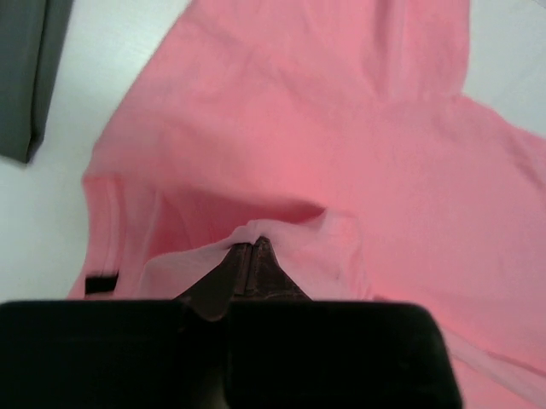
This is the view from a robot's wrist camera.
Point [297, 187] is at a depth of 257 millimeters.
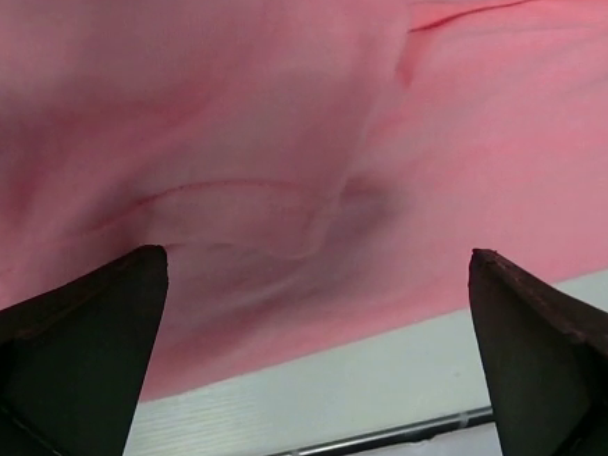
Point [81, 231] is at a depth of 168 millimeters.
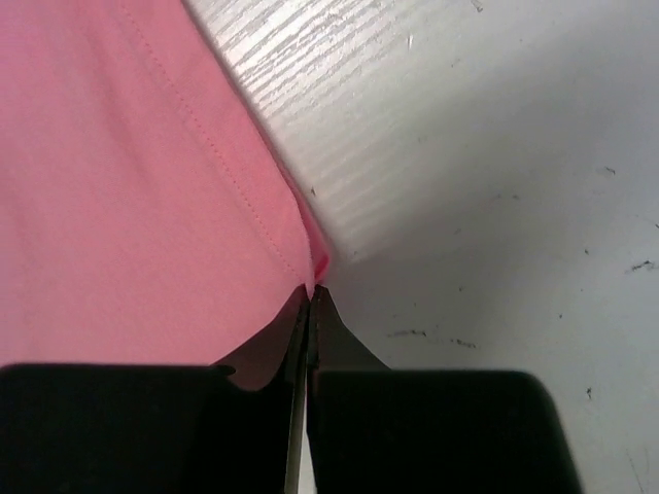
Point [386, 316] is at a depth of 156 millimeters.
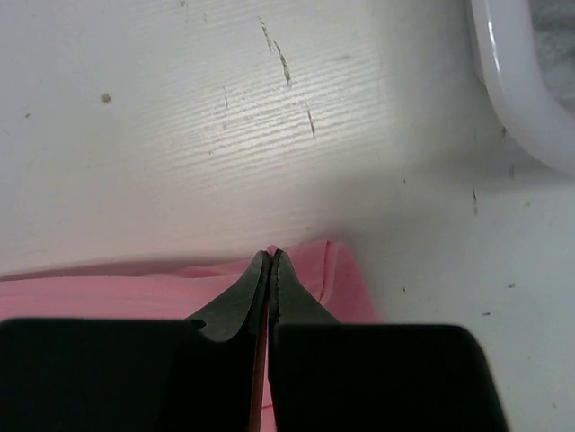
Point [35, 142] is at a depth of 224 millimeters.
